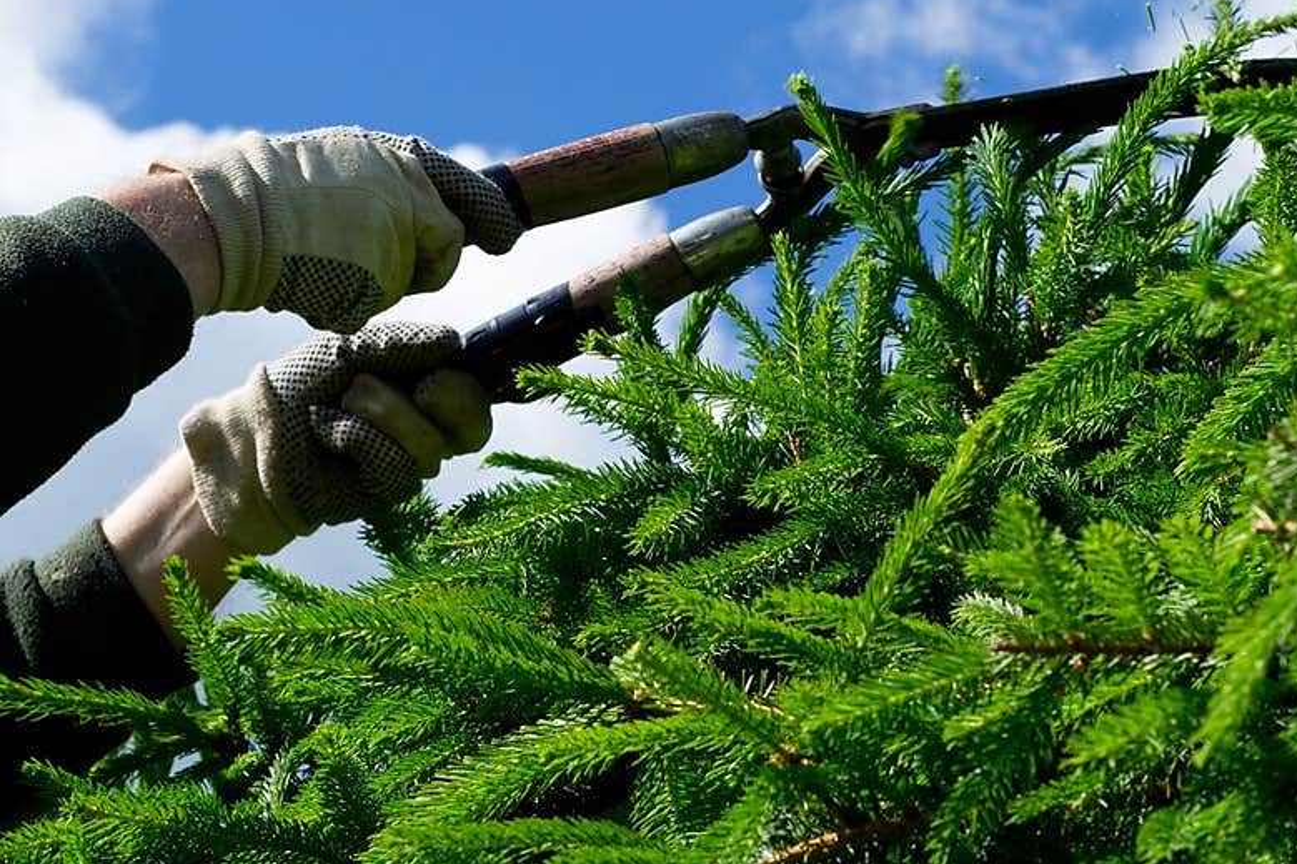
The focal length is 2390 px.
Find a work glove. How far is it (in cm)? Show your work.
Location: (338, 220)
Edge pixels: (149, 165), (520, 225)
Apparent span = √((520 − 149)² + (225 − 165)²) = 376 px
Physical span ≈ 16.1 cm
Depth = focal length × physical span ÷ apparent span = 2390 × 16.1 ÷ 376 = 102.3 cm
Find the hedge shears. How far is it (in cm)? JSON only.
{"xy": [743, 225], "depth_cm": 100.5}
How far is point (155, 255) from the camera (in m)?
0.957
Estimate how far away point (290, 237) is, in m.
1.014
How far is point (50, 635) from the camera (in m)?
1.117
